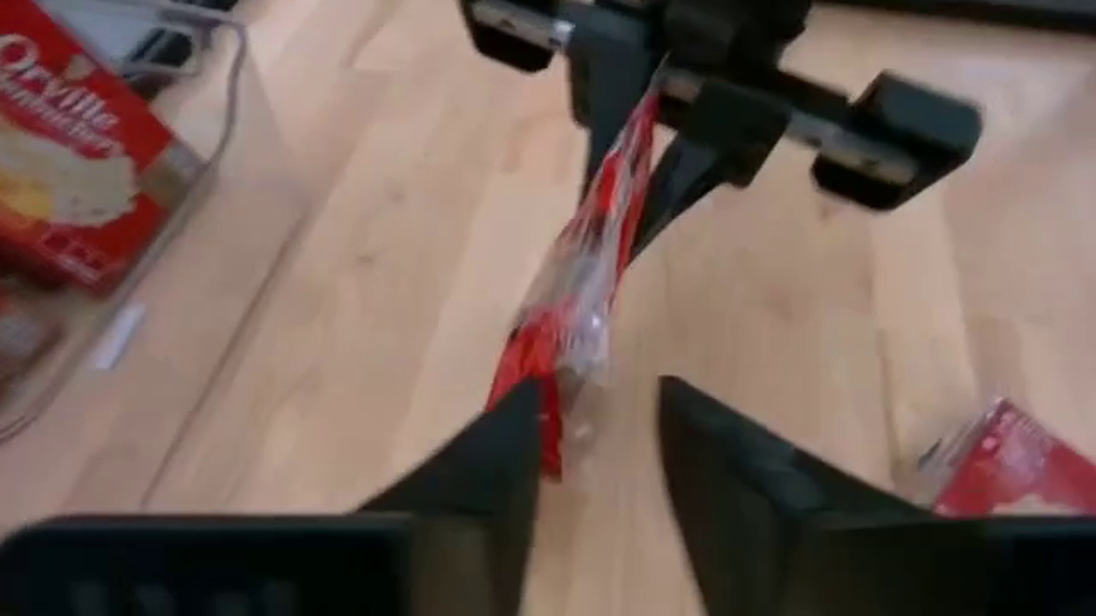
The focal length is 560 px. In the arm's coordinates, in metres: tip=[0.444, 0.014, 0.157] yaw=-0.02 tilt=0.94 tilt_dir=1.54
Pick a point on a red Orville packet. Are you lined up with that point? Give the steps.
Red Orville packet: pixel (1006, 469)
Where the gripper would land if it went straight down: (569, 559)
Error right in the picture ≈ 0.193 m
Error up in the picture ≈ 0.034 m
Picture right, in the arm's axes = (cos(yaw), sin(yaw)) = (cos(-0.02), sin(-0.02)) = (1.000, -0.020)
Picture up, in the arm's axes = (-sin(yaw), cos(yaw)) = (0.020, 1.000)
Move = error right × picture right + error up × picture up = 0.193 × (1.000, -0.020) + 0.034 × (0.020, 1.000) = (0.194, 0.030) m
New position = tip + move = (0.444, 0.014) + (0.194, 0.030) = (0.638, 0.044) m
Length of the move = √(0.194² + 0.030²) = 0.196 m
Lined up (within 0.02 m)? 0.196 ≥ 0.02, so no
